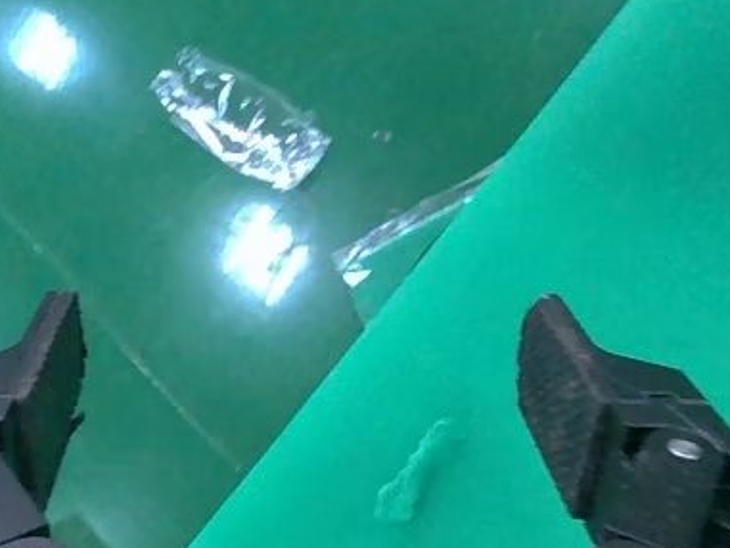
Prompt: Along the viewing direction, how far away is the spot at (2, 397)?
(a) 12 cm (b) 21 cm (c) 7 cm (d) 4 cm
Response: a

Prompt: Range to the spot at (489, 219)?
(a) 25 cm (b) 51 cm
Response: a

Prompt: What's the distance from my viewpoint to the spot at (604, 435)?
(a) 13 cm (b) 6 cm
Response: a

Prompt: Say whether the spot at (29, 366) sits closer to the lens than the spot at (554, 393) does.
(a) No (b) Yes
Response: b

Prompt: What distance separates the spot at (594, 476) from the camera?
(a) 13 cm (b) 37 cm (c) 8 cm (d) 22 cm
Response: a

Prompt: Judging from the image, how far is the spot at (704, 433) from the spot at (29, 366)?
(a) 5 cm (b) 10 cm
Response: b

